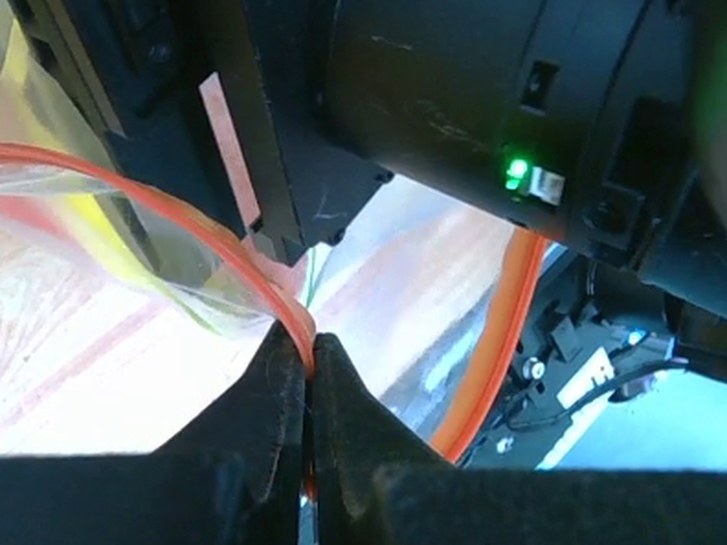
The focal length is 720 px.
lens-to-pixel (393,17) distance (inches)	4.0
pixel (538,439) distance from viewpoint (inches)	18.7
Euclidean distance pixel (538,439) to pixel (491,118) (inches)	16.0
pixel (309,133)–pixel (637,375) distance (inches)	18.1
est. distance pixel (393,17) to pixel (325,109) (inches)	0.8
